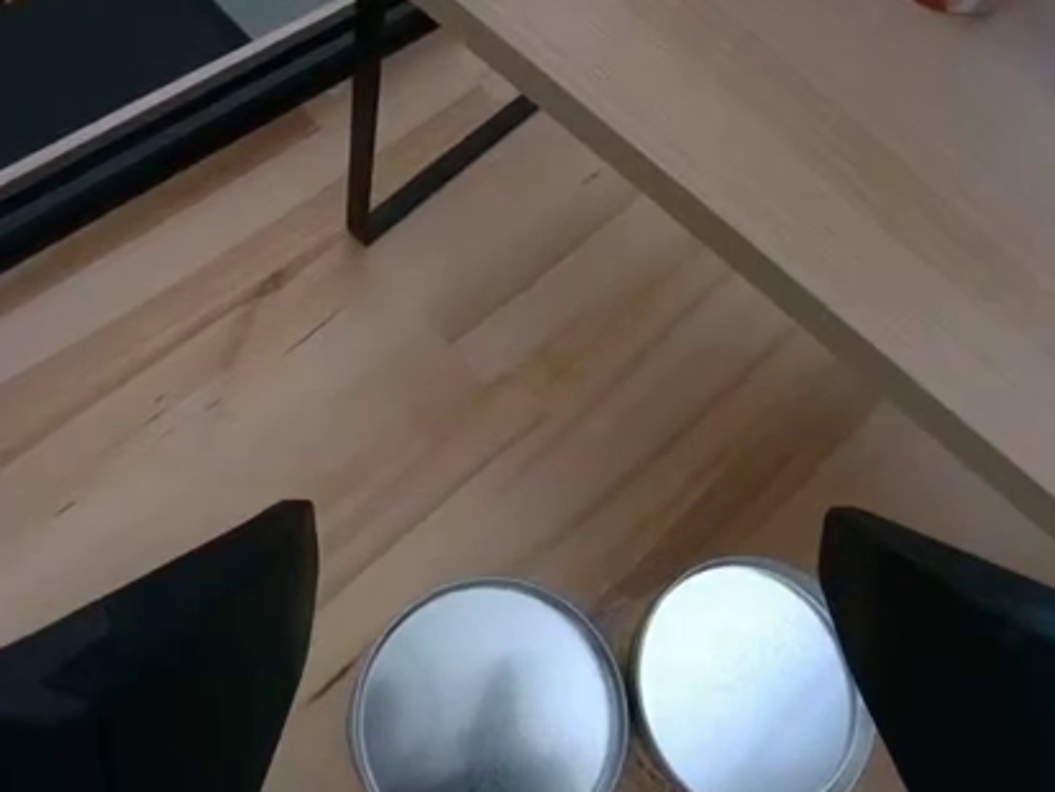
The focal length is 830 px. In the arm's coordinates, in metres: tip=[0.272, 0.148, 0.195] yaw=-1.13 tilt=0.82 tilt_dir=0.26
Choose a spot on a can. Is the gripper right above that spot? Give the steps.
Can: at (487, 716)
Where the gripper would land: (471, 676)
Gap right in the picture ≈ 0.005 m
Gap up in the picture ≈ -0.009 m
Picture right, in the arm's axes = (cos(yaw), sin(yaw)) = (cos(-1.13), sin(-1.13)) = (0.427, -0.904)
Picture up, in the arm's axes = (-sin(yaw), cos(yaw)) = (0.904, 0.427)
Move = gap right * picture right + gap up * picture up = 0.005 * (0.427, -0.904) + (-0.009) * (0.904, 0.427) = (-0.006, -0.008) m
Goal = tip + move = (0.272, 0.148) + (-0.006, -0.008) = (0.266, 0.140) m
Length of the move = sqrt((-0.006)^2 + (-0.008)^2) = 0.010 m
Lined up (within 0.02 m)? 0.010 < 0.02, so yes
